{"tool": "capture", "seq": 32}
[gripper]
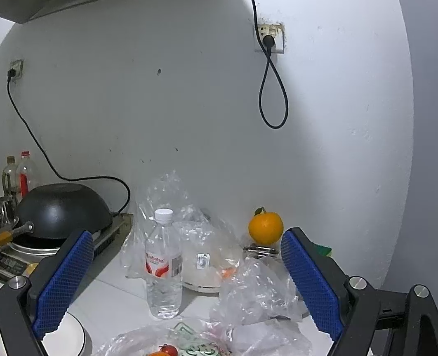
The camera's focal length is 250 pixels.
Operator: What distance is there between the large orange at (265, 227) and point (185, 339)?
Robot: 0.358 meters.
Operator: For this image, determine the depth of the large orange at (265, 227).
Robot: 0.652 meters.
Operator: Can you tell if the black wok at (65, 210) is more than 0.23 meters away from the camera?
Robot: Yep.
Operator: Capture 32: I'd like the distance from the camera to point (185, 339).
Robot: 0.379 meters.
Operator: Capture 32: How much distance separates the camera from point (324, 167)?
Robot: 0.719 meters.
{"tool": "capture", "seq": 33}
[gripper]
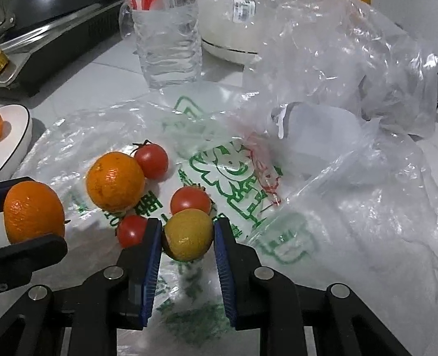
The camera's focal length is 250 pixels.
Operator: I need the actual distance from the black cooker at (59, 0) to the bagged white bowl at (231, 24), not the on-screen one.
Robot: 0.332 meters.
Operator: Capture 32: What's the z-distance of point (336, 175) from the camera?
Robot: 0.720 meters.
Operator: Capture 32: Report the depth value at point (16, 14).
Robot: 0.604 meters.
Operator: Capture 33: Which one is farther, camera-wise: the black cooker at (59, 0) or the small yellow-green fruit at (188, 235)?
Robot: The black cooker.
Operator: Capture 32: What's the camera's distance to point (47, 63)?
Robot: 0.727 meters.
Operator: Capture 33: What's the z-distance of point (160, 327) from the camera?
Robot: 0.133 meters.
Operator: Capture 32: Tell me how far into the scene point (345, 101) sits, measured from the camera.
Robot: 0.674 meters.
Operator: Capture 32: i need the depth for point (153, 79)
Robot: 0.713 meters.
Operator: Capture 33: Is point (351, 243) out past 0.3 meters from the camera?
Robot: Nope.
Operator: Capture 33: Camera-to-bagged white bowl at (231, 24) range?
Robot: 0.281 meters.
